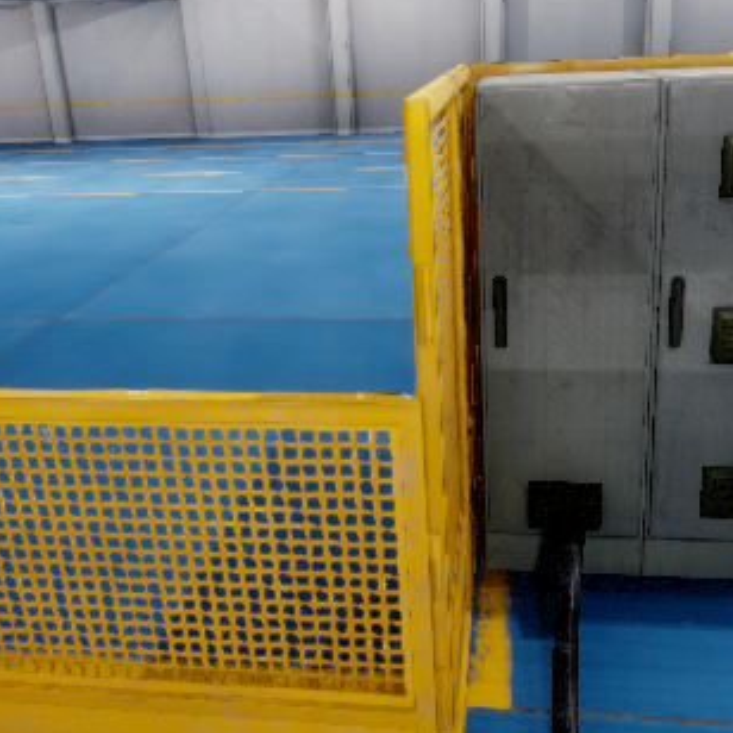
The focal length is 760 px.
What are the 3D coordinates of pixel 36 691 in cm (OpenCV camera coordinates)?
(-100, 96, 259)

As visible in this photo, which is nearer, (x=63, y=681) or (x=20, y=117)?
(x=63, y=681)

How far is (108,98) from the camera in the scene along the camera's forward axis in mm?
20543

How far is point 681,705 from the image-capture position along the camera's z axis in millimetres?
2937

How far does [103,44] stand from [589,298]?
808 inches

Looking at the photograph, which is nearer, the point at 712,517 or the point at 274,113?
the point at 712,517

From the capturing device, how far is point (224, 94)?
64.6ft

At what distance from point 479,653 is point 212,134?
62.7ft

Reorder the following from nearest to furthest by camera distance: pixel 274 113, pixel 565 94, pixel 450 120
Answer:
pixel 450 120 < pixel 565 94 < pixel 274 113

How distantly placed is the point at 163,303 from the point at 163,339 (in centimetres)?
99

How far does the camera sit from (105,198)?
42.2ft

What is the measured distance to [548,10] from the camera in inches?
684

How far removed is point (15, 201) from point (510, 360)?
1226 cm

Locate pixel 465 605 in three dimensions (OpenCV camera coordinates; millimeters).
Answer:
(428, 968, 3371)

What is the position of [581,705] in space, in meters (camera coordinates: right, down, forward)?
(0.80, 1.21, 2.98)

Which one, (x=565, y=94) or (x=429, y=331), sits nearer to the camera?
(x=429, y=331)

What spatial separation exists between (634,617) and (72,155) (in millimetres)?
18167

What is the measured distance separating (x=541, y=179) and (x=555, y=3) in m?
17.0

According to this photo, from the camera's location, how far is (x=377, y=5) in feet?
59.2

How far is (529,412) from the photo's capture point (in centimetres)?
329

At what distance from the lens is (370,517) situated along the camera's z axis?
4.13 meters

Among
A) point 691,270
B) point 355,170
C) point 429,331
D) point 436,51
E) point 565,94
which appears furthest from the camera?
point 436,51

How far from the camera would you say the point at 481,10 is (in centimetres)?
1747
